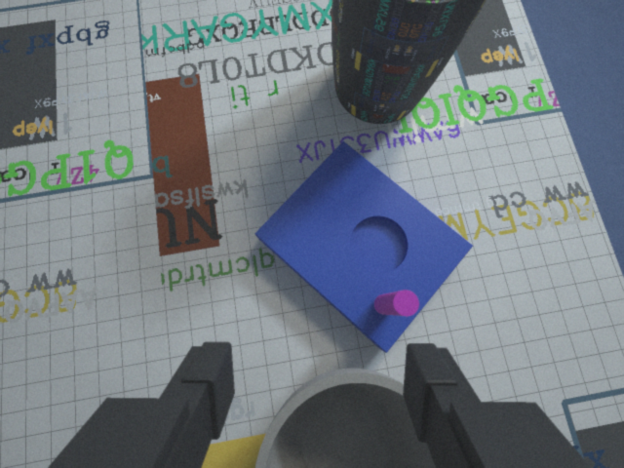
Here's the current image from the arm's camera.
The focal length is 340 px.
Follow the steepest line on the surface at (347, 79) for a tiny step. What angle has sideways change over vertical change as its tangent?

5 deg

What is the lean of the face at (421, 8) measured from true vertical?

0 deg

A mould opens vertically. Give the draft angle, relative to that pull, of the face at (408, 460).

19 deg

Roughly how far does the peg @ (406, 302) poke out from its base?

5.2 centimetres

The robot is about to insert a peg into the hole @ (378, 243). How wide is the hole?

3.8 centimetres

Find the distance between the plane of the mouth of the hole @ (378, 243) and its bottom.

0.6 centimetres

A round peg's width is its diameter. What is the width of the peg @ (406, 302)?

1.2 centimetres

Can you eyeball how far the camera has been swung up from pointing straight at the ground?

12 deg

